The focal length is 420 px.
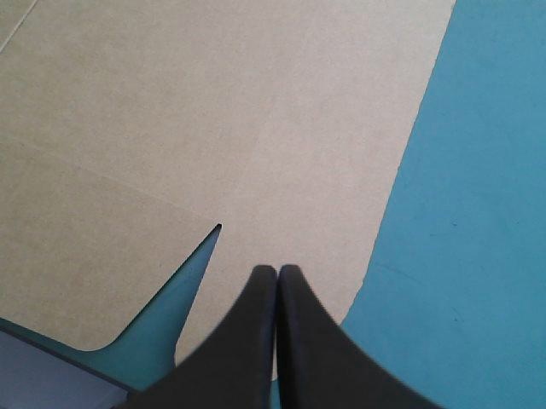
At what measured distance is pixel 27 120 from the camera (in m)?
0.28

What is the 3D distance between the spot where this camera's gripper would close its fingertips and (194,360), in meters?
0.05

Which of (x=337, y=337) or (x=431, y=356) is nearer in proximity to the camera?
(x=337, y=337)

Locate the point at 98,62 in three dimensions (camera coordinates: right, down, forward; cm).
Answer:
(-12.0, -8.4, 29.3)

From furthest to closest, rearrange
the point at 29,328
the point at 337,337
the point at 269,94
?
the point at 269,94, the point at 29,328, the point at 337,337

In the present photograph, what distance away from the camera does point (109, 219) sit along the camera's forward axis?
0.27 m

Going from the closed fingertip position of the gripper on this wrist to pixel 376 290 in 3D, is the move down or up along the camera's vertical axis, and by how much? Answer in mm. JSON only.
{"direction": "down", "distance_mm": 37}

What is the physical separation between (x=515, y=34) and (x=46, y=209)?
0.37 metres

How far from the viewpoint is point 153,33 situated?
0.30 meters

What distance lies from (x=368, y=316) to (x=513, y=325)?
0.323 ft

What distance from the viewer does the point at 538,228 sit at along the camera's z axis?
0.30 meters

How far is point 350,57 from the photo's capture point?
1.041 feet

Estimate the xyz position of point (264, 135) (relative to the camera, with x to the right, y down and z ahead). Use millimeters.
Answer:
(-6, -35, 294)

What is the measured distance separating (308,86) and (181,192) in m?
0.12

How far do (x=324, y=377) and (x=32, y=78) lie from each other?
0.29 m

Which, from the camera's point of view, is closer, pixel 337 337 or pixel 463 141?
pixel 337 337

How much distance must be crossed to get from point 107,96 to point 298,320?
0.814 ft

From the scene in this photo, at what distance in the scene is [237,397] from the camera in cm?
6.1

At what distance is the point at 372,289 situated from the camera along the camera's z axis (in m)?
0.28

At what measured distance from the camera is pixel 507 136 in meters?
0.32

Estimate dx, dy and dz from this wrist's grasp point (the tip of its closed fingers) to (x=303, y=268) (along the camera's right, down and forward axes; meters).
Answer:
(0.019, 0.023, 0.151)

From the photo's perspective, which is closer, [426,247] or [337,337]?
[337,337]

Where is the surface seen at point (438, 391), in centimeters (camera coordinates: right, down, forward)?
(10.3, 12.9, 26.5)

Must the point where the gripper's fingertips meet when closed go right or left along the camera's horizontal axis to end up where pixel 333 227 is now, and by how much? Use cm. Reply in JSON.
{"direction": "right", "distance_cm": 4.0}

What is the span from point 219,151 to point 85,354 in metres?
0.15

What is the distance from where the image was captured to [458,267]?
287 millimetres

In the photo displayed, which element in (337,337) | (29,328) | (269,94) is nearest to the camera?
(337,337)
